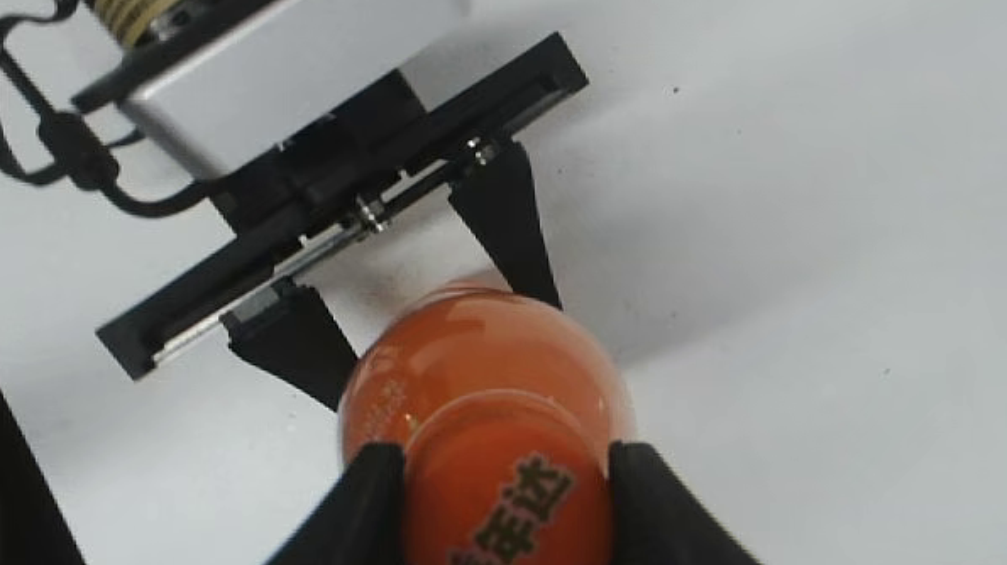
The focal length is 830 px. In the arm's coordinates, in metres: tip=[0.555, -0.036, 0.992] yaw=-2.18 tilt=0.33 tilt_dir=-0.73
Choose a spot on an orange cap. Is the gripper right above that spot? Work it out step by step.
Orange cap: at (506, 533)
Spot straight below the gripper: (509, 512)
Gap right in the picture ~ -0.001 m
Gap up in the picture ~ 0.004 m
Picture right, in the arm's axes = (cos(yaw), sin(yaw)) = (cos(-2.18), sin(-2.18)) = (-0.572, -0.820)
Picture up, in the arm's axes = (-sin(yaw), cos(yaw)) = (0.820, -0.572)
Move = gap right * picture right + gap up * picture up = -0.001 * (-0.572, -0.820) + 0.004 * (0.820, -0.572) = (0.004, -0.001) m
Target = tip + move = (0.555, -0.036) + (0.004, -0.001) = (0.559, -0.037) m
Length of the move = sqrt(0.004**2 + (-0.001)**2) = 0.004 m
Lined up (within 0.02 m)? 0.004 < 0.02, so yes
